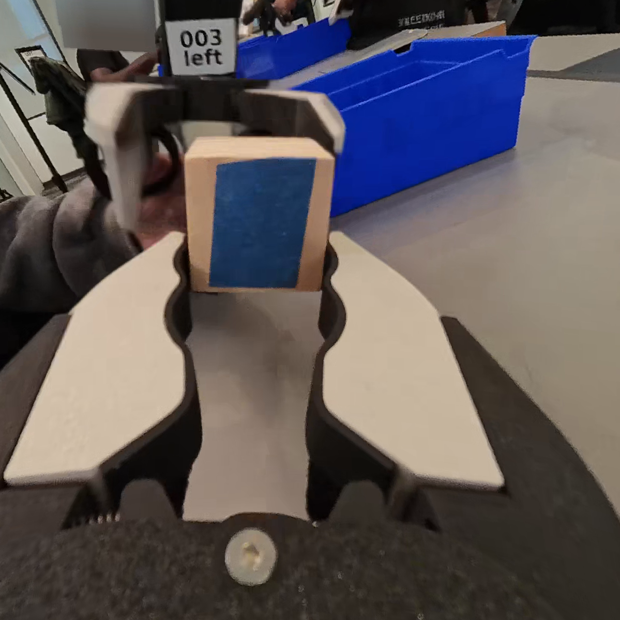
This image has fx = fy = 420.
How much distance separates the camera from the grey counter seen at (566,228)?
32.3 cm.

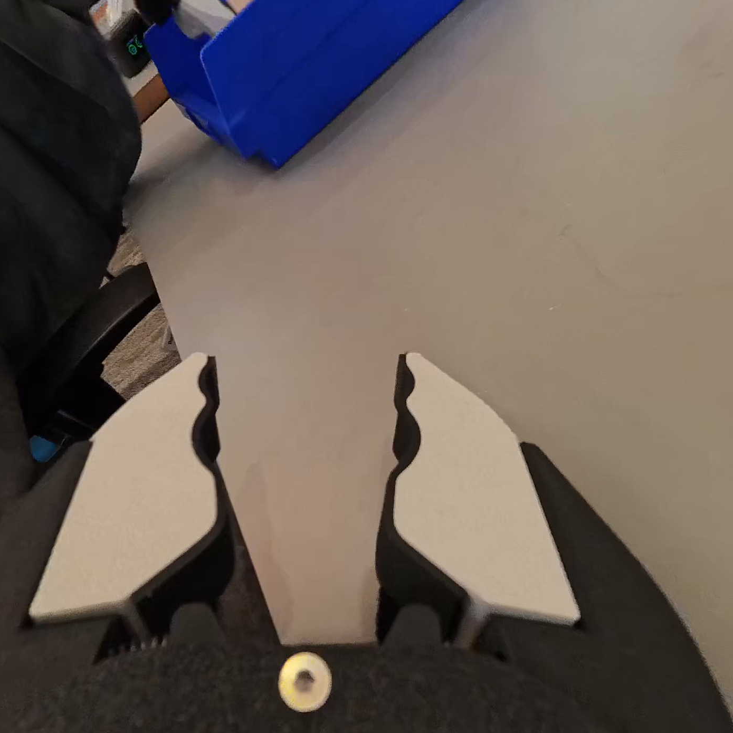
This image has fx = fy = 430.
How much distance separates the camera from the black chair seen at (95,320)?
39.5 cm.

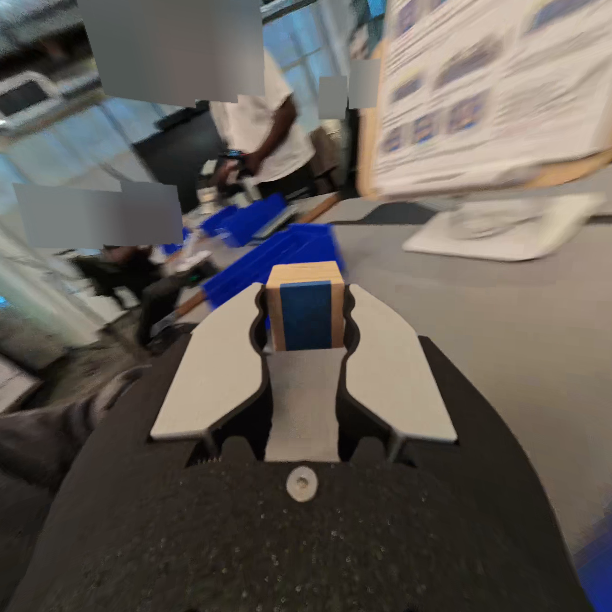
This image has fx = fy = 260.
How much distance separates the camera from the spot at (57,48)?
302.0 cm.

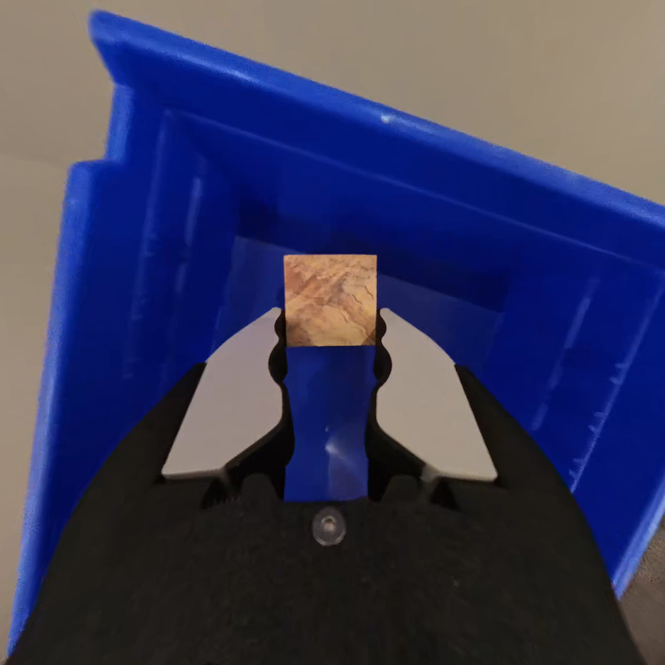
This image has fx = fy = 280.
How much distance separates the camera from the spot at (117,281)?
9.1 cm.

